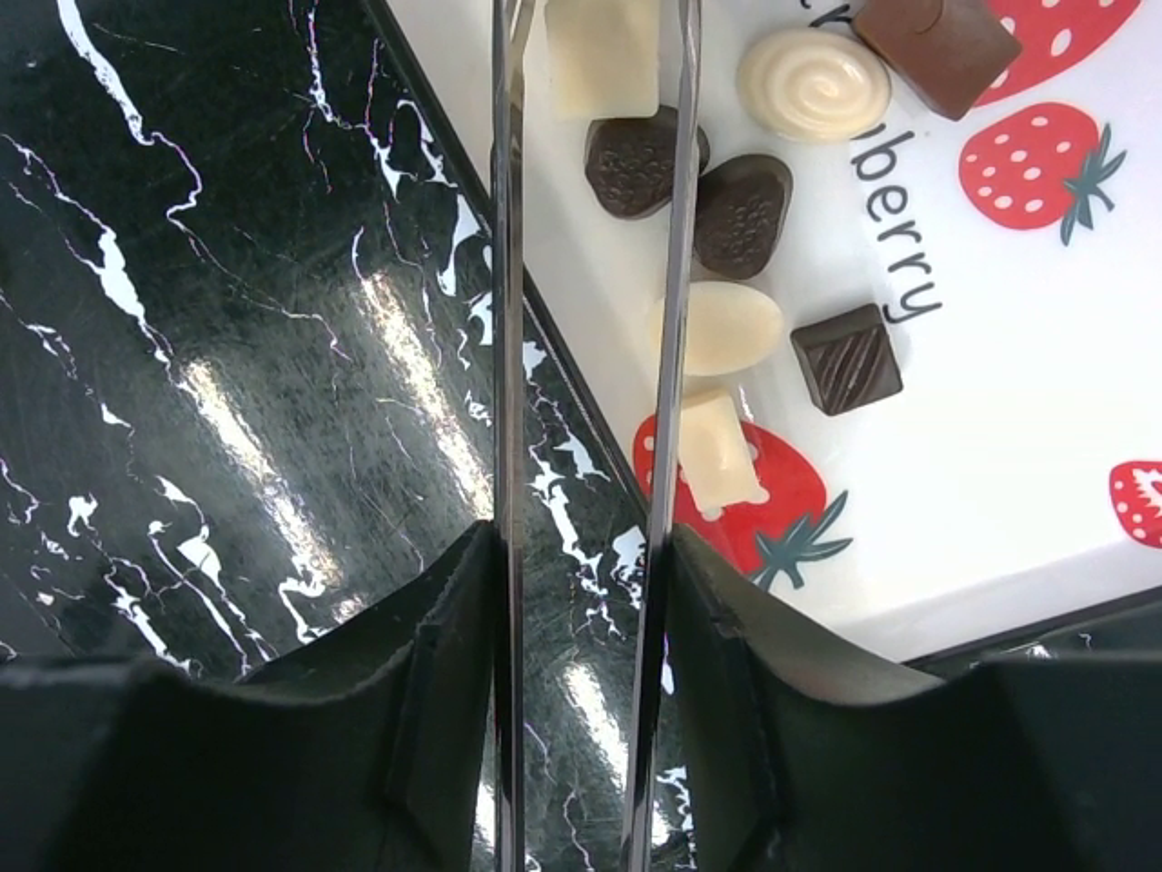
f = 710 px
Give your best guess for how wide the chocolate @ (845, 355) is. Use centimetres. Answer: 2.5 cm
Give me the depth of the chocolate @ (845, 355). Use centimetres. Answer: 20.6 cm
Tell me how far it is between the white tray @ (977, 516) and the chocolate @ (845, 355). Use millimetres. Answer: 82 mm
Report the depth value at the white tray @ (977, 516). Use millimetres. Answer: 238 mm
